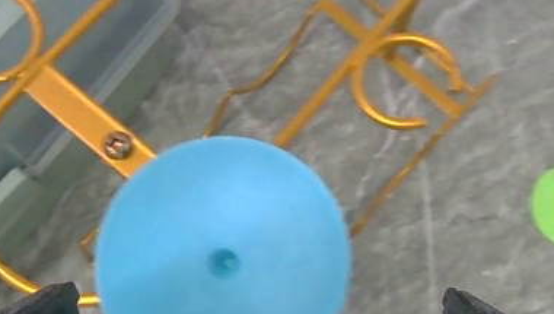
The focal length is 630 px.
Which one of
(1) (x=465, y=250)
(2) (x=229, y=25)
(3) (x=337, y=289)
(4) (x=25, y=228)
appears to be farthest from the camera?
(2) (x=229, y=25)

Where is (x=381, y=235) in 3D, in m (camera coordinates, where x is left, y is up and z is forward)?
(-0.090, -0.068, 0.537)

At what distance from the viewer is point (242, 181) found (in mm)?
191

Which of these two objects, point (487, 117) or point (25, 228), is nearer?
point (25, 228)

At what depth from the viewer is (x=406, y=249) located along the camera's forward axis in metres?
0.535

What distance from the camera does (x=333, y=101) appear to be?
570mm

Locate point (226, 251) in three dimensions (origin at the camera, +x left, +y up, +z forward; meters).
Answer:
(0.015, -0.029, 0.188)

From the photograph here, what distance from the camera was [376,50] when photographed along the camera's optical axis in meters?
0.212

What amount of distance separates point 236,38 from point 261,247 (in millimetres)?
417

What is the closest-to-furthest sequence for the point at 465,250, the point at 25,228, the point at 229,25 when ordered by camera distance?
the point at 25,228 < the point at 465,250 < the point at 229,25

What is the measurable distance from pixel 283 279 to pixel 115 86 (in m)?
0.300

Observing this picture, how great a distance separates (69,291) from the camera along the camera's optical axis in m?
0.144

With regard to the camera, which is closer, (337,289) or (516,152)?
(337,289)

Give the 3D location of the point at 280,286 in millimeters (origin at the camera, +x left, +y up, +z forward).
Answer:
(-1, -38, 183)

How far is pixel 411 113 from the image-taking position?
22.49 inches

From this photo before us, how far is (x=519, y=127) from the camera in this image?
1.882ft

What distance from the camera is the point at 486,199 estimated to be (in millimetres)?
552

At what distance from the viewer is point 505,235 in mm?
544

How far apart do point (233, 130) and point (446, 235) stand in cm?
20.6

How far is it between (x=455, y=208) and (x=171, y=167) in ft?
1.332

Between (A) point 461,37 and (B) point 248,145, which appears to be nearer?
(B) point 248,145

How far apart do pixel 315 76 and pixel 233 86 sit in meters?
0.074

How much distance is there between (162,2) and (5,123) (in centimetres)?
14.0
